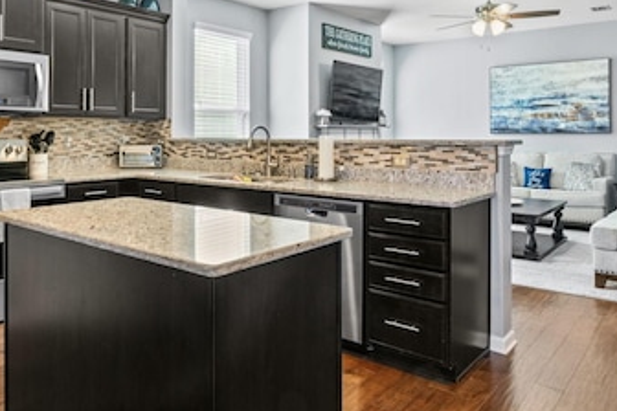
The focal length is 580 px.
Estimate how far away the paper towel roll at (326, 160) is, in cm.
375.4
